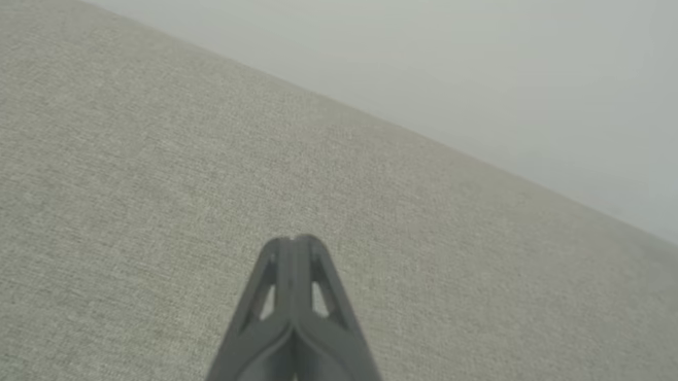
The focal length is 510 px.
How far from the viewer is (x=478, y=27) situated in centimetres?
64.0

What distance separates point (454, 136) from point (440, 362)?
19.65 inches

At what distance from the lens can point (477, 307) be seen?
0.989 feet

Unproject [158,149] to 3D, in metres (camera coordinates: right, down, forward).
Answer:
(-0.108, -0.025, 0.300)

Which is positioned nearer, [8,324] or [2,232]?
[8,324]

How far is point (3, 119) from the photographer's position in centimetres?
27.0

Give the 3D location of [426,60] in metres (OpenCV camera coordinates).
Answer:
(0.114, -0.169, 0.665)

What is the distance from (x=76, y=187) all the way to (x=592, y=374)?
0.31m

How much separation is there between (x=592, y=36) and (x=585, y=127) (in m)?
0.12

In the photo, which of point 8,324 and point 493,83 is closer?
point 8,324

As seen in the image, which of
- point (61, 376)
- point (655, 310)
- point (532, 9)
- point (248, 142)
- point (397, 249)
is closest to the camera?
point (61, 376)

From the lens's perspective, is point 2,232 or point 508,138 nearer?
point 2,232

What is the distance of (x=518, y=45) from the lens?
649 mm

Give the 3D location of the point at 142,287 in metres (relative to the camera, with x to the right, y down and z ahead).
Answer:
(-0.088, 0.044, 0.221)

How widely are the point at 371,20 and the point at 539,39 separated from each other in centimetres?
21.1

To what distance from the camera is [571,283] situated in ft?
1.20

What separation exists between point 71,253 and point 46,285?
0.02 metres

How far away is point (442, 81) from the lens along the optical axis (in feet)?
2.23

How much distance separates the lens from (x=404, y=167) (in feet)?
1.35

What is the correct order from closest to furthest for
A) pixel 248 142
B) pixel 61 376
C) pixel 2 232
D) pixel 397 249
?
1. pixel 61 376
2. pixel 2 232
3. pixel 397 249
4. pixel 248 142

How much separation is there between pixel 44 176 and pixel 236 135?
5.17 inches

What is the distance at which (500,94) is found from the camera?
0.68 m

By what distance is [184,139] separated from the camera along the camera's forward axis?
0.32 m
